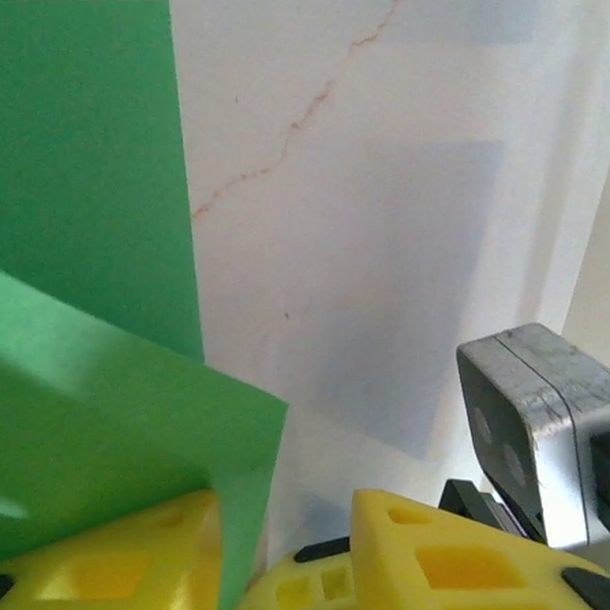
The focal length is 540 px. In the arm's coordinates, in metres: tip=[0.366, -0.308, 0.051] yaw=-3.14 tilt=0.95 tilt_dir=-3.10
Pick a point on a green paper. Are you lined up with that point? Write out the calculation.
Green paper: at (12, 126)
Where the gripper would land if lowered vertically: (163, 454)
Gap right in the image: about -0.018 m
Gap up in the image: about 0.065 m
Image right, in the arm's axes = (cos(yaw), sin(yaw)) = (cos(-3.14), sin(-3.14)) = (-1.000, -0.002)
Image up, in the arm's axes = (-sin(yaw), cos(yaw)) = (0.002, -1.000)
Move = gap right * image right + gap up * image up = -0.018 * (-1.000, -0.002) + 0.065 * (0.002, -1.000) = (0.018, -0.065) m
Goal = tip + move = (0.366, -0.308) + (0.018, -0.065) = (0.384, -0.373) m
Length of the move = sqrt(0.018^2 + (-0.065)^2) = 0.067 m
Lined up (within 0.02 m)? 0.067 >= 0.02, so no
